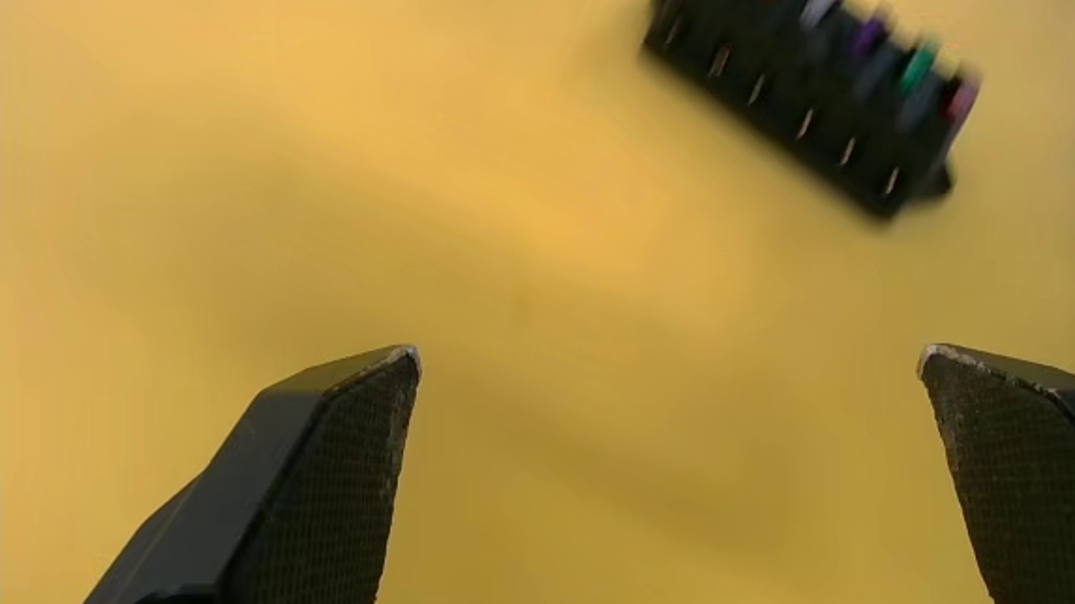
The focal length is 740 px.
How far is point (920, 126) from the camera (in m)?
0.197
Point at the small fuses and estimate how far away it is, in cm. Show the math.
Location: (820, 32)
Endpoints: (767, 135), (859, 12)
Apparent span = √((859 − 767)² + (135 − 12)²) = 154 px
Physical span ≈ 4.3 cm
Distance from the camera = focal length × physical span / apparent span = 740 × 4.3 / 154 = 20.7 cm
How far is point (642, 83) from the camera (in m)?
0.213
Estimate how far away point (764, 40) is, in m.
0.199
